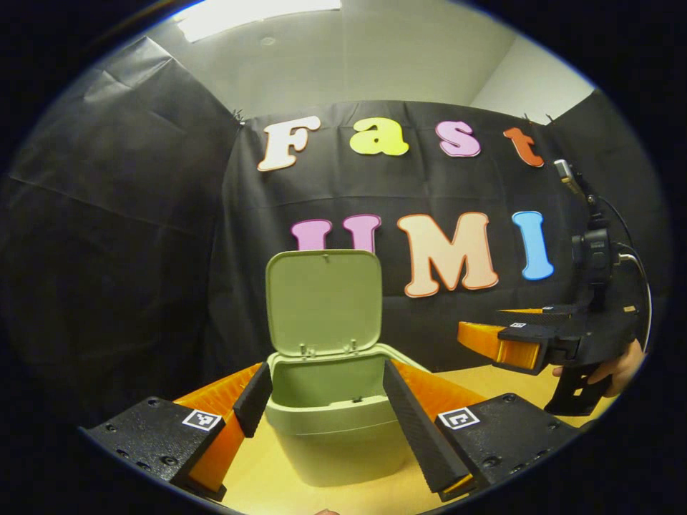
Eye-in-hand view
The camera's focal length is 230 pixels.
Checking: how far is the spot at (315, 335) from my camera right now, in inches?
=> 14.3
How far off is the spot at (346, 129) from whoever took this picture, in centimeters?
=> 84.9
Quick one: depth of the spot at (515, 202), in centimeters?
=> 69.3
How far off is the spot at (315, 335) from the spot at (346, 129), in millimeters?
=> 920
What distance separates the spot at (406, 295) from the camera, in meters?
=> 0.713
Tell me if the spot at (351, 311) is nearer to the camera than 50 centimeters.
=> yes
